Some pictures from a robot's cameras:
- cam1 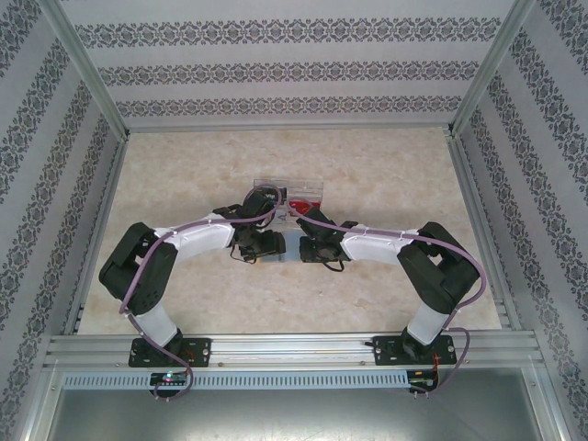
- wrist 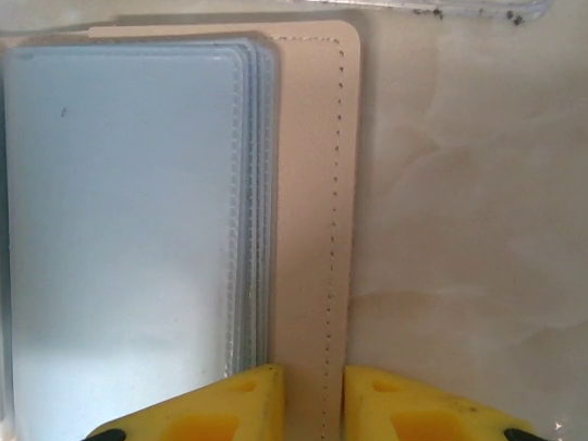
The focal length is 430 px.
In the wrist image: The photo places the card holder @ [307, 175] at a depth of 88 mm.
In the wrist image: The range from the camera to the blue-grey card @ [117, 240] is 93 mm.
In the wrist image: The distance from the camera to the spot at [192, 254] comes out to 88 mm.
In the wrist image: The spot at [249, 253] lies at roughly 86 mm from the camera.
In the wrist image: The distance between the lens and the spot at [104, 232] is 94 mm.
